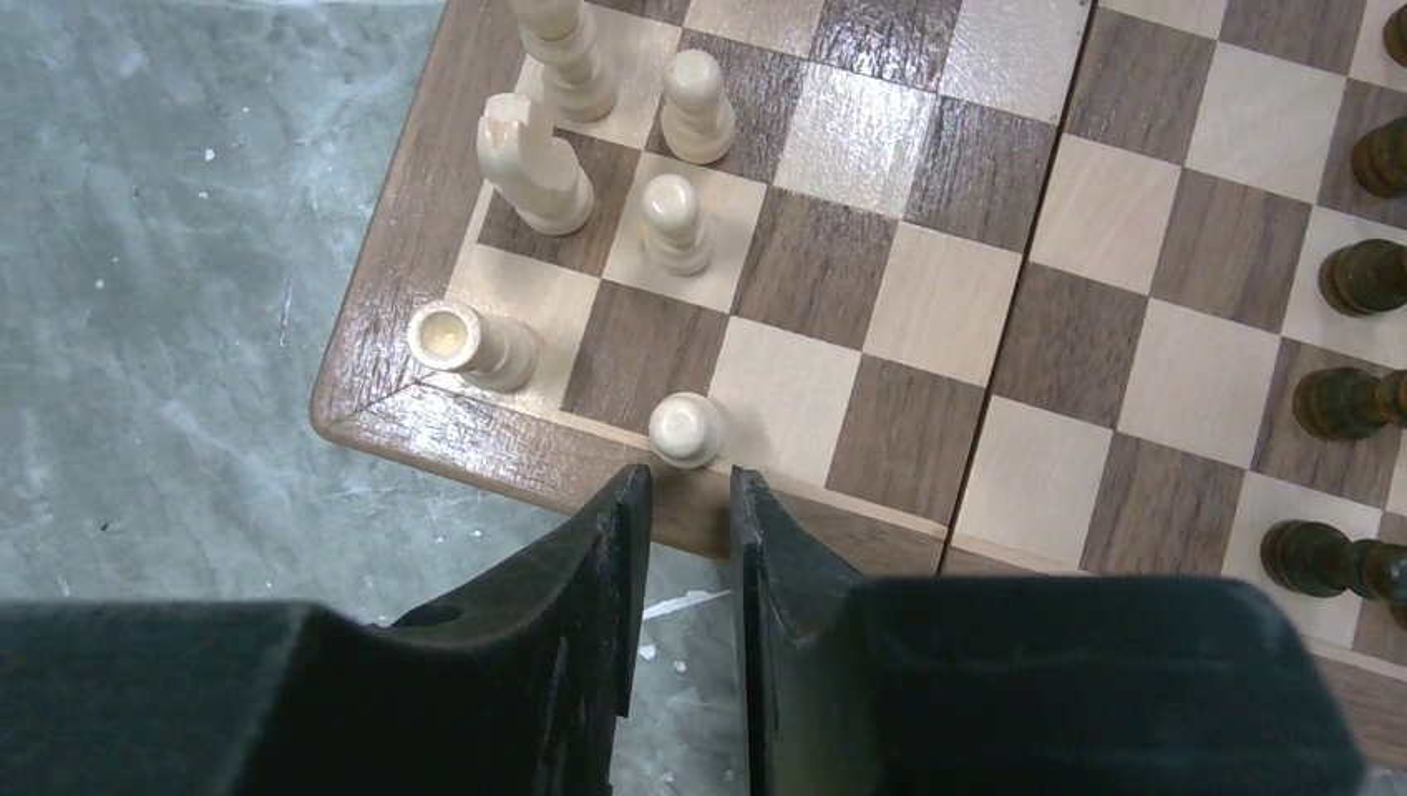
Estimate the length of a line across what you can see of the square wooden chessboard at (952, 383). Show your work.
Physical size ≈ 21.5 cm
Edges: (319, 383), (1295, 383)
Size in pixels = 1295 - 319 = 976 px
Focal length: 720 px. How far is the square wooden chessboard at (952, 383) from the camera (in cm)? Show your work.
Depth = focal length * physical size / size in pixels = 720 * 21.5 / 976 = 15.9 cm
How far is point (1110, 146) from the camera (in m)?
0.16
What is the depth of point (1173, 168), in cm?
15.9
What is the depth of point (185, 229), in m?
0.19
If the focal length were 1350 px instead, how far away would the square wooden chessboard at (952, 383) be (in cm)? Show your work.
Depth = focal length * physical size / size in pixels = 1350 * 21.5 / 976 = 29.7 cm
